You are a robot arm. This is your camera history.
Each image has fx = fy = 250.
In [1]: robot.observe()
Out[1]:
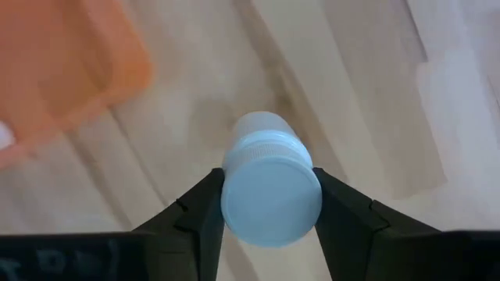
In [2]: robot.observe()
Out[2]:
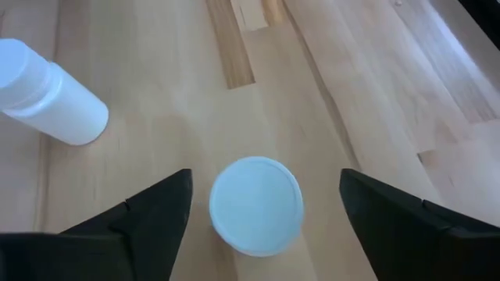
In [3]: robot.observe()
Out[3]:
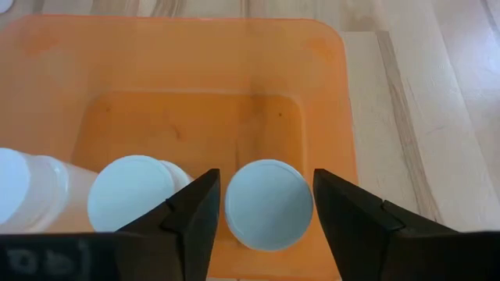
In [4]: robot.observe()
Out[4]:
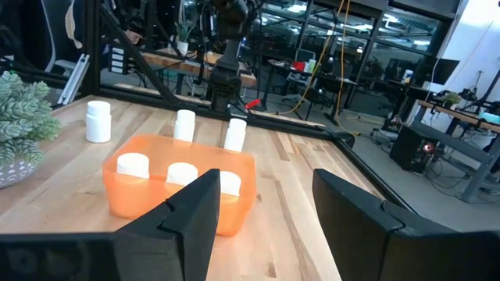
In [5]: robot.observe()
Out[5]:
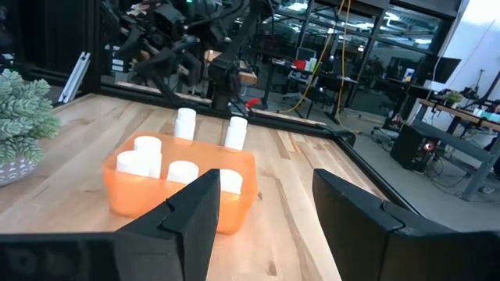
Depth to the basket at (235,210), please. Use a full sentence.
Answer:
The camera depth at the basket at (235,210) is 30.7 cm.
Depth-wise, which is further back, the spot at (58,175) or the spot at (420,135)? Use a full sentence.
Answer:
In terms of distance to the camera, between the spot at (58,175) and the spot at (420,135) the larger belongs to the spot at (420,135).
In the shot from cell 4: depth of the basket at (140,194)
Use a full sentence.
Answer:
The basket at (140,194) appears at a camera distance of 29.5 cm.
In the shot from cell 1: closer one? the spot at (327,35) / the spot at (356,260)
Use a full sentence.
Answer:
Checking the spot at (327,35) against the spot at (356,260), the one with less depth is the spot at (356,260).
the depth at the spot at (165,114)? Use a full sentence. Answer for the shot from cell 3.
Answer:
The camera's distance to the spot at (165,114) comes out to 19.3 cm.
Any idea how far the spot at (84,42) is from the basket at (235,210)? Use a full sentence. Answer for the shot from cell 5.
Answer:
The spot at (84,42) and the basket at (235,210) are 62.6 cm apart.
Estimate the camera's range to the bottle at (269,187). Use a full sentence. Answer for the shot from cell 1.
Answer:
The distance from the camera to the bottle at (269,187) is 8.7 cm.
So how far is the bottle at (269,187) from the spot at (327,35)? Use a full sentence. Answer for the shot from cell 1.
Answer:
The vector from the bottle at (269,187) to the spot at (327,35) has a length of 14.0 cm.
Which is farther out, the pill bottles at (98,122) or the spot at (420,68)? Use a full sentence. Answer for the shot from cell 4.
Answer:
As for the pill bottles at (98,122) and the spot at (420,68), the farther away is the spot at (420,68).
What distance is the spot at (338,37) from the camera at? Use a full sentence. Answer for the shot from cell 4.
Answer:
The depth of the spot at (338,37) is 382.4 cm.
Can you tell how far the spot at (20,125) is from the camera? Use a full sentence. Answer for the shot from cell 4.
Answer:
From where the picture was taken, the spot at (20,125) is about 27.5 cm away.
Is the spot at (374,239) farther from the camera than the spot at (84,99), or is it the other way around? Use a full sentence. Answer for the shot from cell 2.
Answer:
Between the spot at (374,239) and the spot at (84,99), the object deeper in the scene is the spot at (84,99).
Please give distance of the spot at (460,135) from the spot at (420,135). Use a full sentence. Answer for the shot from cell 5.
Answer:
The distance of the spot at (460,135) from the spot at (420,135) is about 56.2 cm.
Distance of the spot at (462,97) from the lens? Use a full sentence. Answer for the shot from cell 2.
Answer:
Relative to the camera, the spot at (462,97) sits at a depth of 18.3 cm.
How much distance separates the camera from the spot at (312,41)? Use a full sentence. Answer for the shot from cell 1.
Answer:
From where the picture was taken, the spot at (312,41) is about 18.2 cm away.
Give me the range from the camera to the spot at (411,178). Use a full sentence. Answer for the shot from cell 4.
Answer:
The picture puts the spot at (411,178) at a depth of 270.3 cm.
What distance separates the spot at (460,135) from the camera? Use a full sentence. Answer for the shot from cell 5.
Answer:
Relative to the camera, the spot at (460,135) sits at a depth of 288.6 cm.
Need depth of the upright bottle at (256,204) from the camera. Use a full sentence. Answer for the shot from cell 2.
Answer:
Looking through the camera, the upright bottle at (256,204) is about 9.6 cm away.
